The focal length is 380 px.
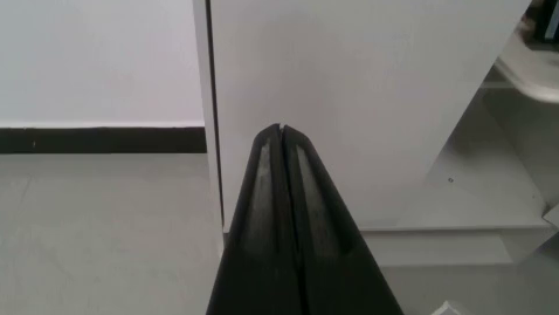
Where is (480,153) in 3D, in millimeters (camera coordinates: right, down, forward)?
(278, -5, 551)

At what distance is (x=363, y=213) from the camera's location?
1.447 feet

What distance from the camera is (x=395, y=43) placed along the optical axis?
271 millimetres

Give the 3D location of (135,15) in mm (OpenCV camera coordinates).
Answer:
(-185, -181, 469)

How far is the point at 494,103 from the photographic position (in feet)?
1.958

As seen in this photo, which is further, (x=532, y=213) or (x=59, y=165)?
(x=59, y=165)

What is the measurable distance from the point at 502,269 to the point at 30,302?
68.3 centimetres

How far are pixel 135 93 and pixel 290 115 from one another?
33.7 centimetres

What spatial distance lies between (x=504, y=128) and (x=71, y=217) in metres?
0.665

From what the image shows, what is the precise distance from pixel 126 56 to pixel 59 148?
22.1 centimetres

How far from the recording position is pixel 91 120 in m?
0.582

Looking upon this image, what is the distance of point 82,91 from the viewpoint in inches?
21.44

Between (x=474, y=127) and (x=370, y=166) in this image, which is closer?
(x=370, y=166)

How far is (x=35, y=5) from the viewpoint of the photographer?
44.9 centimetres

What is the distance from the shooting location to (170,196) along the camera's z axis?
0.600 m

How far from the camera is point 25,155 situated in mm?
618

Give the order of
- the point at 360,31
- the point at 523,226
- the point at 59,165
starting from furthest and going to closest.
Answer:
the point at 59,165 → the point at 523,226 → the point at 360,31
